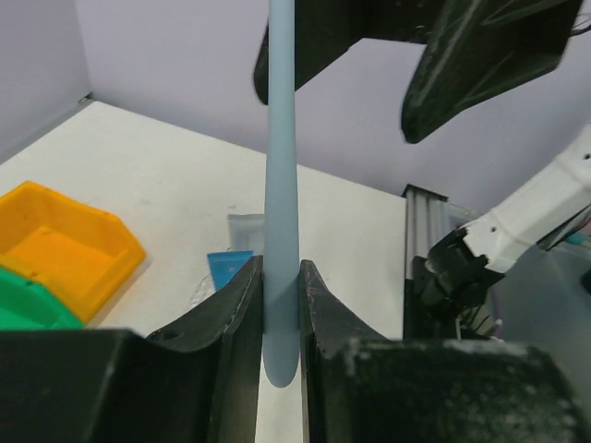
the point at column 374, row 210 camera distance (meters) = 0.71
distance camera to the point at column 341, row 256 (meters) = 0.61
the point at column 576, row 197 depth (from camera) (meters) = 0.38
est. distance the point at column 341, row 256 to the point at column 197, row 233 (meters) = 0.24
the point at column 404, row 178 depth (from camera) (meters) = 0.78
